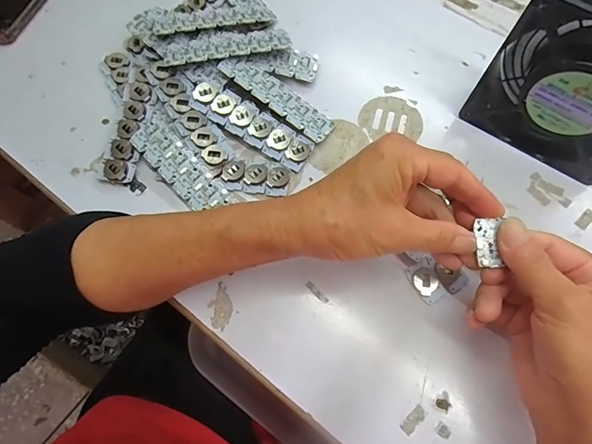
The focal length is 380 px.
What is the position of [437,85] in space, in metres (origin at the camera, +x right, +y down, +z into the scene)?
(0.129, -0.125, 0.344)

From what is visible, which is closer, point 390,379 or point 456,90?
point 390,379

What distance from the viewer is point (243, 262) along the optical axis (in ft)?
0.754

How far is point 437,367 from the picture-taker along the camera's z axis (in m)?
0.256

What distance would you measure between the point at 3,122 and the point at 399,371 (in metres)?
0.443

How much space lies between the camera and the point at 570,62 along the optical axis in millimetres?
244

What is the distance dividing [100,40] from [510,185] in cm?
44.7

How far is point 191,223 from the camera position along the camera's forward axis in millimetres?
229

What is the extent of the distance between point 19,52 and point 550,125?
0.477 m

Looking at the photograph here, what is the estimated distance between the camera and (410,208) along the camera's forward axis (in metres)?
0.239

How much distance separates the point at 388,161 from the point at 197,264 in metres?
0.127

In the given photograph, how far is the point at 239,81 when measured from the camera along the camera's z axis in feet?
1.038

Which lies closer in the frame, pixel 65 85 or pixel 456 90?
pixel 456 90

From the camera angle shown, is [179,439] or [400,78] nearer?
[400,78]

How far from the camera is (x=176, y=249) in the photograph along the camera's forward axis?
0.730 ft

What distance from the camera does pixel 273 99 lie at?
317 millimetres

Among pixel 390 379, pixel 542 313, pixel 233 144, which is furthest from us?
pixel 233 144

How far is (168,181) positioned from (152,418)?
0.275 meters

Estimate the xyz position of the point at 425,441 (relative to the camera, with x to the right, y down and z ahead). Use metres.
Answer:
(0.083, 0.140, 0.241)

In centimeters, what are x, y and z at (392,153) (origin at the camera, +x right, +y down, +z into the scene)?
(5.2, -3.7, 20.3)

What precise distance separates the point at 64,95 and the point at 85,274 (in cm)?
29.1

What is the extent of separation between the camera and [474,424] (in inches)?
9.60

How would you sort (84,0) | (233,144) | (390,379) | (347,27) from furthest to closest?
(84,0) → (347,27) → (233,144) → (390,379)
